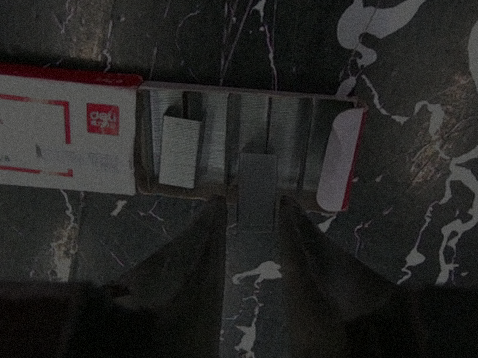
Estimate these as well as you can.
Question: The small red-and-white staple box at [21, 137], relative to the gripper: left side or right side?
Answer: Left.

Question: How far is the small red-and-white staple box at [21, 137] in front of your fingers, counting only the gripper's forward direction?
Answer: Around 1.5 cm.

